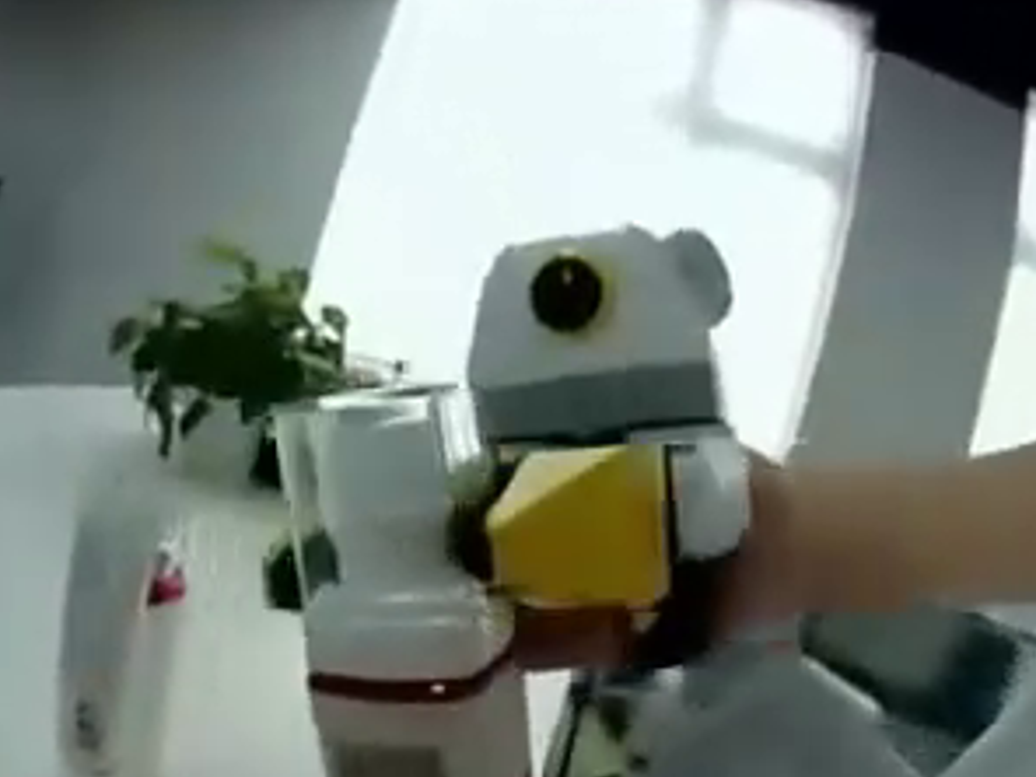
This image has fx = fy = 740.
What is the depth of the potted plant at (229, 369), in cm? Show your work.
Physical size ≈ 29.5 cm
Edges: (159, 432), (304, 305)
Size in pixels = √((304 - 159)² + (432 - 305)²) = 193 px
Distance = focal length · physical size / size in pixels = 740 · 29.5 / 193 = 113.1 cm
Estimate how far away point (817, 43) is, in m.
2.069
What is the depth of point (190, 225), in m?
2.683
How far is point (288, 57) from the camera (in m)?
2.520
